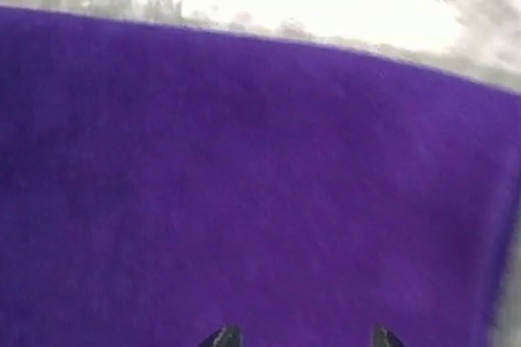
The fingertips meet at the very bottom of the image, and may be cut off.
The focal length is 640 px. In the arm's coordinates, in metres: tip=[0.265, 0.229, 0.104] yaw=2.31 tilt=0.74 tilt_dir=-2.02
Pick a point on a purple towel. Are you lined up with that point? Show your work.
Purple towel: pixel (71, 196)
Where the gripper would land if lowered vertically: (390, 273)
Error right in the image ~ -0.137 m
Error up in the image ~ 0.025 m
Image right, in the arm's axes = (cos(yaw), sin(yaw)) = (cos(2.31), sin(2.31)) = (-0.674, 0.739)
Image up, in the arm's axes = (-sin(yaw), cos(yaw)) = (-0.739, -0.674)
Move = error right * image right + error up * image up = -0.137 * (-0.674, 0.739) + 0.025 * (-0.739, -0.674) = (0.074, -0.118) m
Goal = tip + move = (0.265, 0.229) + (0.074, -0.118) = (0.339, 0.111) m
Distance to move = sqrt(0.074**2 + (-0.118)**2) = 0.139 m
Lined up (within 0.02 m)? 0.139 >= 0.02, so no
